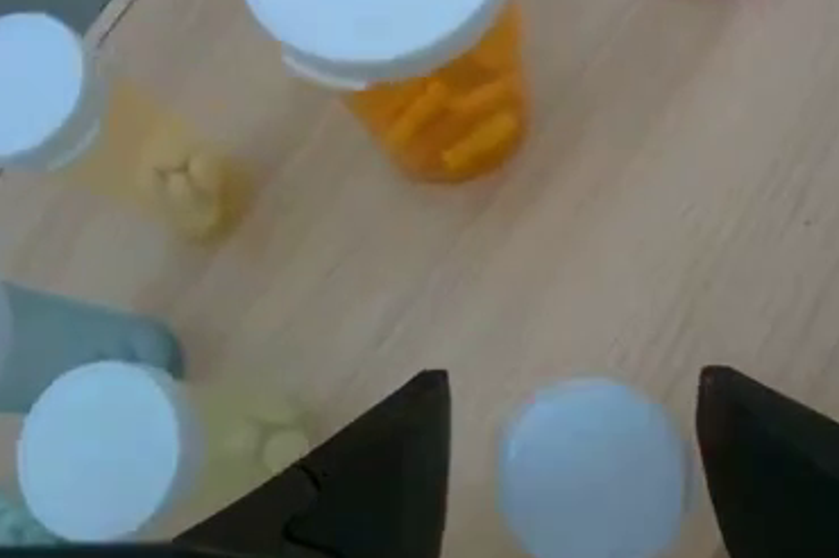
Turning the camera which way, left or right, would fail to move the white round cap located at (107, 450) toward the centre of the frame?
(A) left
(B) right
(B) right
If the robot shifts sideways to the camera's right, does it go toward or away from the white round cap located at (107, 450)?
(A) toward
(B) away from
(B) away from
